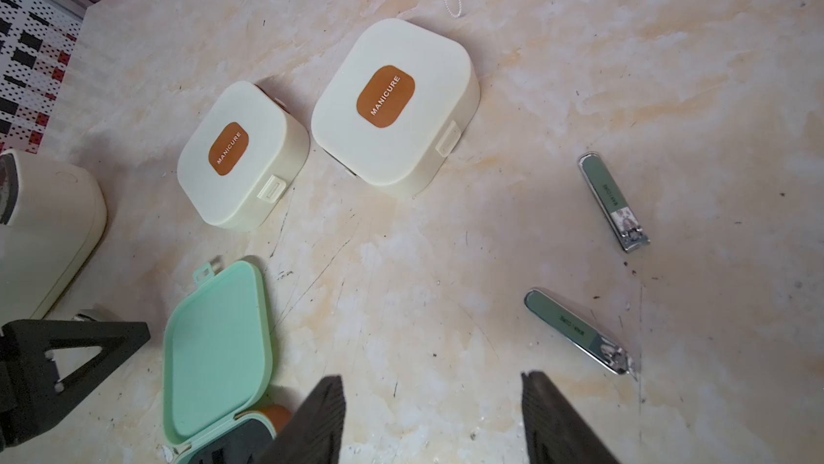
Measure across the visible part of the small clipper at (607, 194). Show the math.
True size ≈ 5.8 cm
Edges: (584, 154), (638, 247)
Size in the image = √((638 - 584)² + (247 - 154)²) = 108 px
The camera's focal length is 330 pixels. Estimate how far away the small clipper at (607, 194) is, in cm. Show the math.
Depth = focal length · true size / size in the image = 330 · 5.8 / 108 = 17.7 cm
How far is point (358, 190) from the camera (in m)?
0.261
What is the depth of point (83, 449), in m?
0.302
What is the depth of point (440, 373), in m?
0.202
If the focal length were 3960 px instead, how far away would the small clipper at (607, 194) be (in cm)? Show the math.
Depth = focal length · true size / size in the image = 3960 · 5.8 / 108 = 212.7 cm
